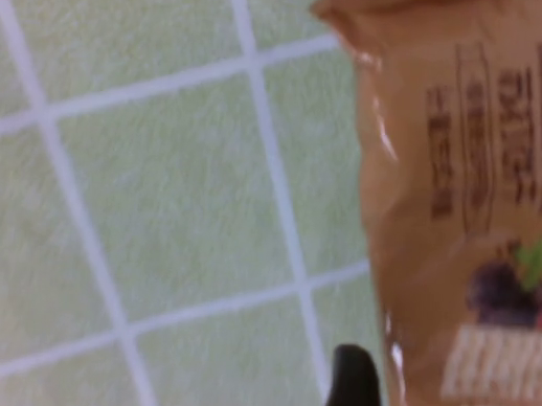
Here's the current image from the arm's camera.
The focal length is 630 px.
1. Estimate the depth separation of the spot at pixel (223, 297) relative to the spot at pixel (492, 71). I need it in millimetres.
28
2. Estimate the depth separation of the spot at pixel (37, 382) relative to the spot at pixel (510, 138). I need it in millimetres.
24
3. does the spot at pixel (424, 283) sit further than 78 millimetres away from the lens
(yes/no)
Yes
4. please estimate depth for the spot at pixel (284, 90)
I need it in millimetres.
123
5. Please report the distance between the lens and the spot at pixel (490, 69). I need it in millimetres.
108
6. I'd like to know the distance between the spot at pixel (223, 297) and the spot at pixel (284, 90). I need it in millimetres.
46
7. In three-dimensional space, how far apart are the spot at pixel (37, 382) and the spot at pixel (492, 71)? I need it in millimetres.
109
